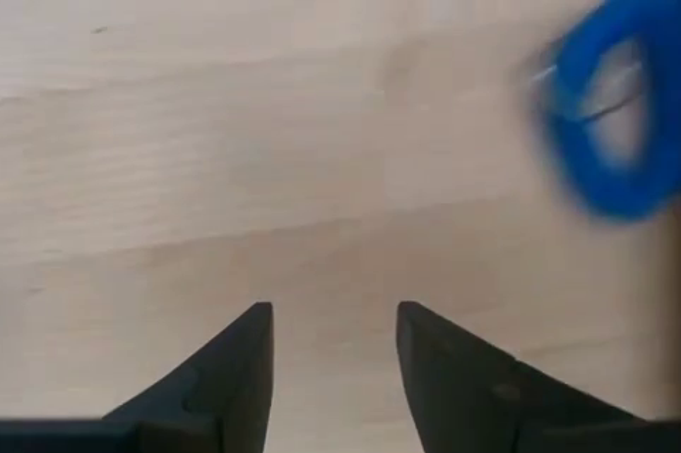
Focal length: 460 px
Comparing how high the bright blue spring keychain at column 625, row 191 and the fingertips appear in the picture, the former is higher.
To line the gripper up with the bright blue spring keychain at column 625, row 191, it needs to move 78 mm right.
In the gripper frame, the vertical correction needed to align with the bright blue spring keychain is 29 mm up.
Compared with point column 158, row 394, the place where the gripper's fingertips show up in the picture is higher.
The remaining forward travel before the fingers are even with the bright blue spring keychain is 24 mm.
